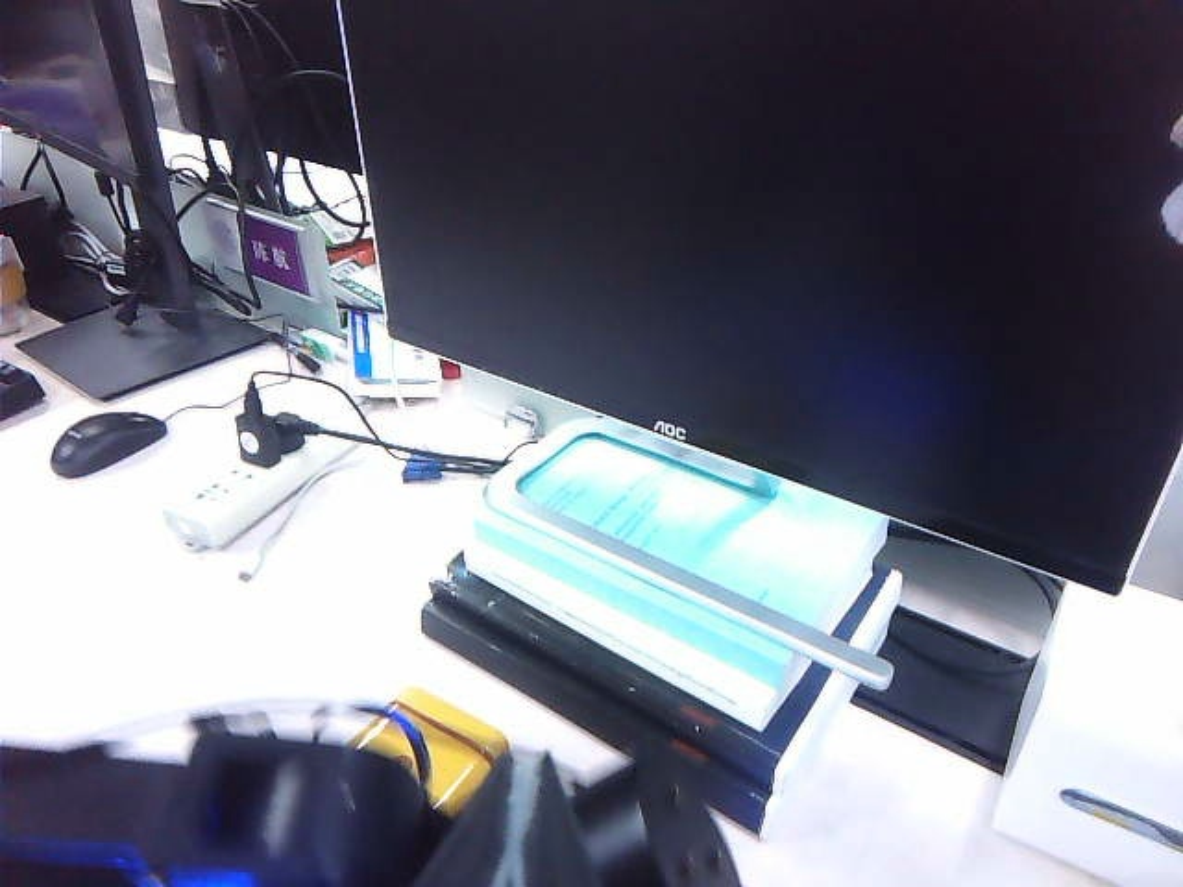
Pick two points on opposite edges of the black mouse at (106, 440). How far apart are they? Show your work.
Physical size: about 5.2 cm
Edge pixels: (94, 416), (116, 461)
Apparent size = sqrt((116 - 94)^2 + (461 - 416)^2) = 50 px
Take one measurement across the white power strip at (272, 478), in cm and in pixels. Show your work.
Physical size: about 17.2 cm
Edge pixels: (179, 536), (335, 440)
Apparent size = sqrt((335 - 179)^2 + (536 - 440)^2) = 183 px
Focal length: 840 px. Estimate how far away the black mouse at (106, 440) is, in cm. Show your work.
Depth = focal length * physical size / apparent size = 840 * 5.2 / 50 = 87.4 cm
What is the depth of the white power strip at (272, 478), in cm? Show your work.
Depth = focal length * physical size / apparent size = 840 * 17.2 / 183 = 79.0 cm
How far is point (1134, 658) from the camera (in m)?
0.474
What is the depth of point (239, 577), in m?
0.726
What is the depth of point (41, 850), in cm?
20.5
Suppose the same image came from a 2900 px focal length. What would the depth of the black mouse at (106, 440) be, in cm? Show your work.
Depth = focal length * physical size / apparent size = 2900 * 5.2 / 50 = 301.6 cm
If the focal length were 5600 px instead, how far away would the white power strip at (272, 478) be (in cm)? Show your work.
Depth = focal length * physical size / apparent size = 5600 * 17.2 / 183 = 526.3 cm
